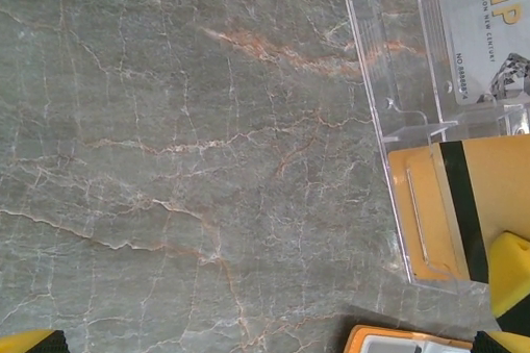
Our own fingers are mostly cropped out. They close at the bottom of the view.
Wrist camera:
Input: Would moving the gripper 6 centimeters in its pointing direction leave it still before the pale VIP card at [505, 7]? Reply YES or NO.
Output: YES.
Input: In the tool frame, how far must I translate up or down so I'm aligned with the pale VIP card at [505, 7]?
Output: 7.0 centimeters up.
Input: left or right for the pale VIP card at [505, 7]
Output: Right.
